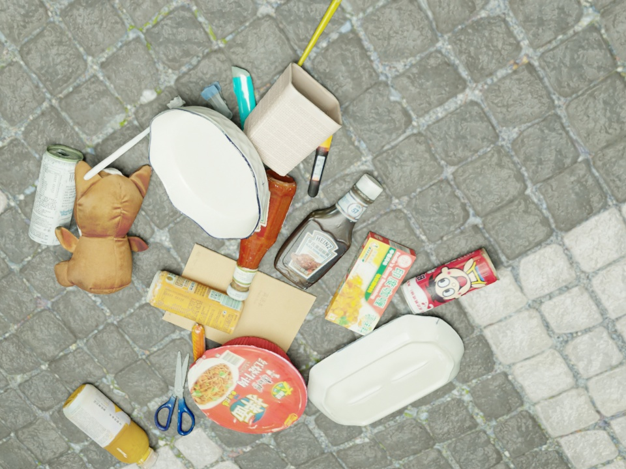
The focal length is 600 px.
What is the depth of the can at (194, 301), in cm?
93.5
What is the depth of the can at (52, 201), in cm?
91.0
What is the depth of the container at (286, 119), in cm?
80.4
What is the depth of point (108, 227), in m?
0.83
